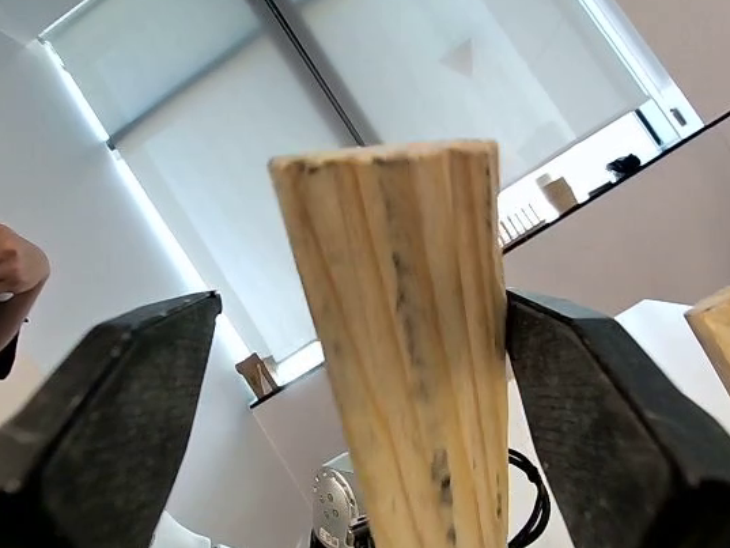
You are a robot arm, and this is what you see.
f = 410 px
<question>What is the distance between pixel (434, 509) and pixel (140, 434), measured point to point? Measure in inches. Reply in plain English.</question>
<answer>In the real scene, pixel (434, 509) and pixel (140, 434) are separated by 2.4 inches, point to point.</answer>
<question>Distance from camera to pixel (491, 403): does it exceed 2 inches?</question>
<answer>yes</answer>
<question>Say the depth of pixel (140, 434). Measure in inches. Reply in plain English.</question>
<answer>Pixel (140, 434) sits 2.6 inches from the camera.</answer>
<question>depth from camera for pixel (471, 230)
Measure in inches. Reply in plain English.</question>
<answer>Relative to the camera, pixel (471, 230) sits at a depth of 3.2 inches.</answer>
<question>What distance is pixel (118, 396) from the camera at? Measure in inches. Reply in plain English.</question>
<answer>Relative to the camera, pixel (118, 396) sits at a depth of 2.4 inches.</answer>
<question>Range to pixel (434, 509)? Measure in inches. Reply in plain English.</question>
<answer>The estimated depth of pixel (434, 509) from the camera is 3.4 inches.</answer>
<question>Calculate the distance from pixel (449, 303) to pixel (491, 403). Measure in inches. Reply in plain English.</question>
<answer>Measured point to point, pixel (449, 303) and pixel (491, 403) are 1.0 inches apart.</answer>
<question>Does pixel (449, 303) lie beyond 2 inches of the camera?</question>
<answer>yes</answer>
